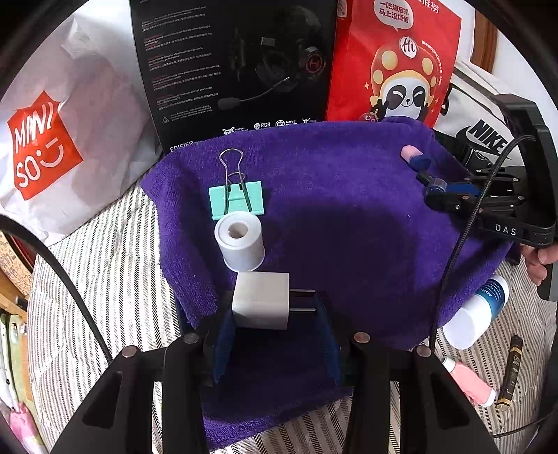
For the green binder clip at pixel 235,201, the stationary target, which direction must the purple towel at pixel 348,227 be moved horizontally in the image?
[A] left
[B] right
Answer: A
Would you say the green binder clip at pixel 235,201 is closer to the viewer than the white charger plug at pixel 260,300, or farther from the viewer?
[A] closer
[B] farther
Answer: B
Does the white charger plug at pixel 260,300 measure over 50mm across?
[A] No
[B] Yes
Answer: A
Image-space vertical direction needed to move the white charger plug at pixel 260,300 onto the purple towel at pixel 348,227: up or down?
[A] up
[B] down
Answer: A
